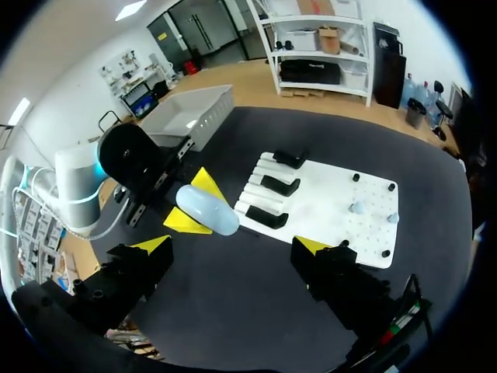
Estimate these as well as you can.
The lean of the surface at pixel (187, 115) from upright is 87°.
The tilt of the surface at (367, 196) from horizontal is 1°.
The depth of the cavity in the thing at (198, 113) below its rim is 3.0 in.
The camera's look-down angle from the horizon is 55°.
